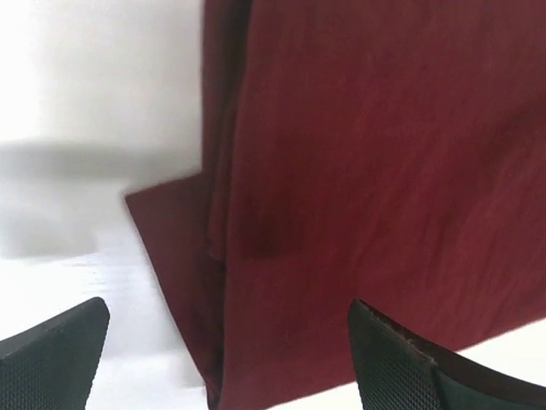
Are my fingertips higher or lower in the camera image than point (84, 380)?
Higher.
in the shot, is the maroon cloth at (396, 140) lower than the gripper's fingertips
No.
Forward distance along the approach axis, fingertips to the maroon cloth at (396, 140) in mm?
81 millimeters.
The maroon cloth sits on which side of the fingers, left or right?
Right.
